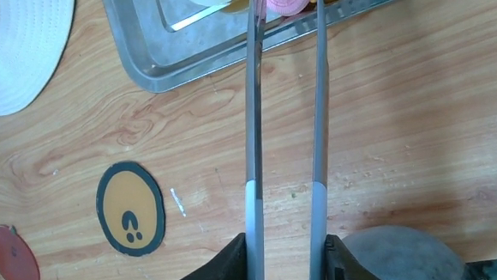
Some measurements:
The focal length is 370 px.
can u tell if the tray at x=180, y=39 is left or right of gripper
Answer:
Easy: left.
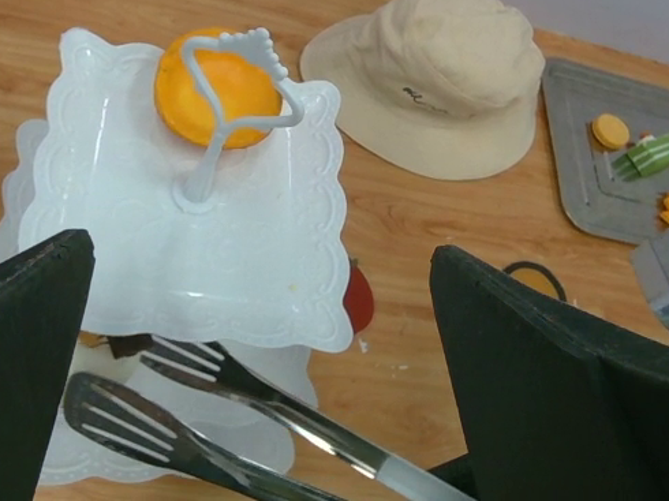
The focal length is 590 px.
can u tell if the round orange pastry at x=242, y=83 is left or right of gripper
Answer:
Easy: left.
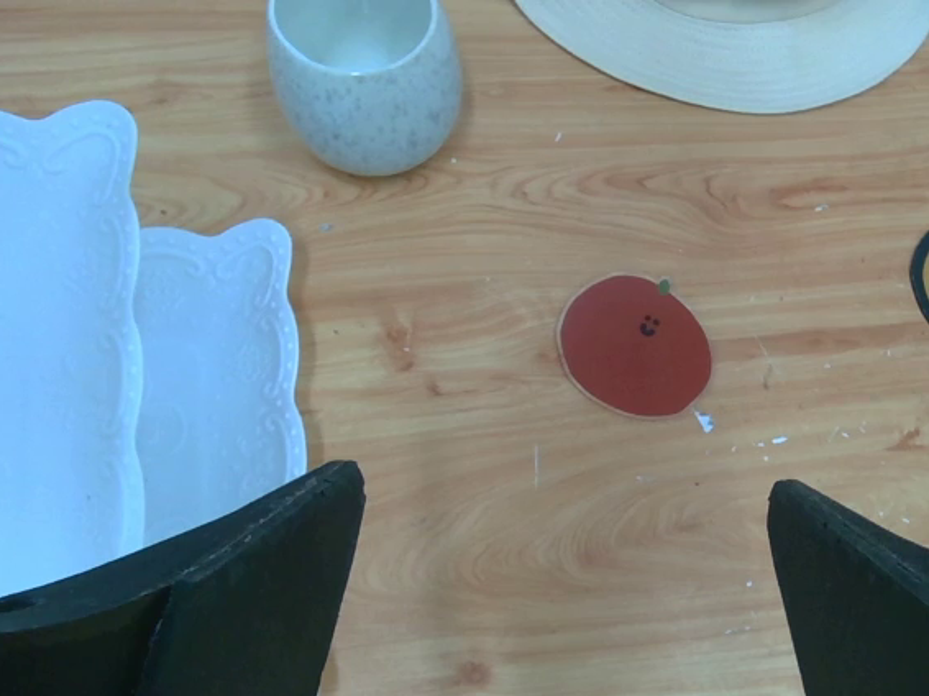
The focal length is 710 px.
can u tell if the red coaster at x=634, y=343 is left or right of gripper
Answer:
Easy: right.
